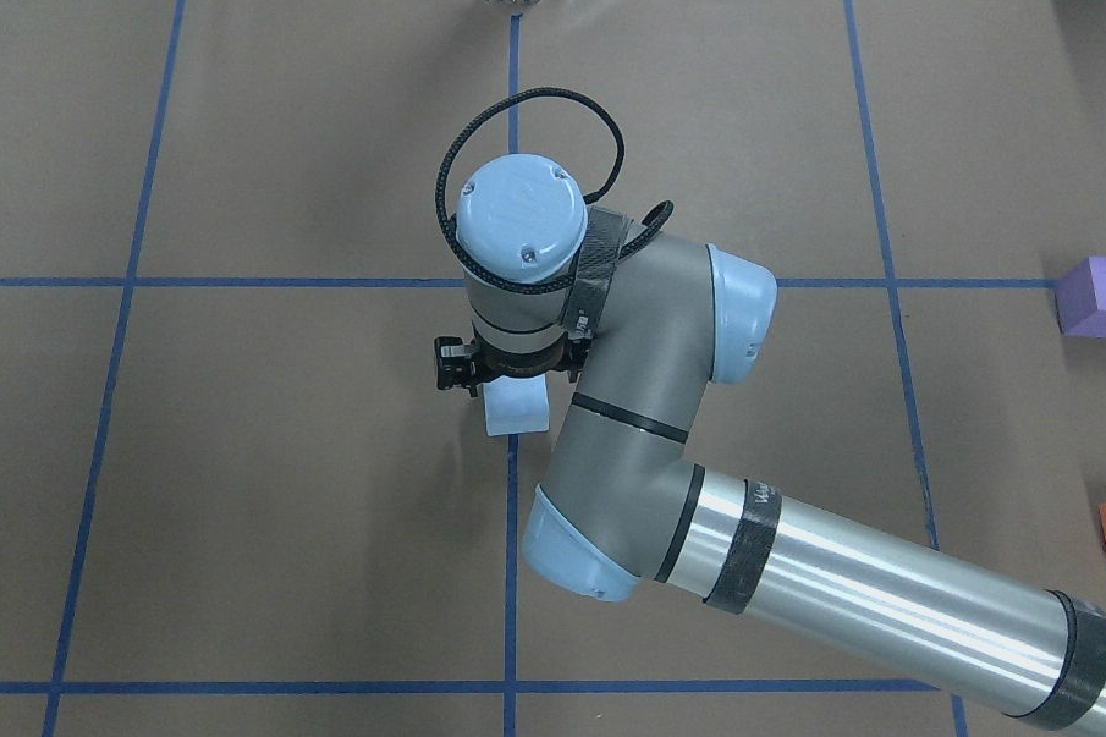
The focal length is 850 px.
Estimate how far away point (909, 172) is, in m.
0.95
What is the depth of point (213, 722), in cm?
74.3
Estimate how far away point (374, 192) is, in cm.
94.0
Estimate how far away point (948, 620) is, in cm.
47.0
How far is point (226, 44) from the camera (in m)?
0.99
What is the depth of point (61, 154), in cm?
94.3
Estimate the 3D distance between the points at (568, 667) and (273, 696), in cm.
26.2
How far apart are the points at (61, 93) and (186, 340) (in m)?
0.36
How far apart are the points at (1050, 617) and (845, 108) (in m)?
0.69
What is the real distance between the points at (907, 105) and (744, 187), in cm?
22.7
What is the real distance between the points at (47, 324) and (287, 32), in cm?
43.6
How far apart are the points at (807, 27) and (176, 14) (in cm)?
75.5
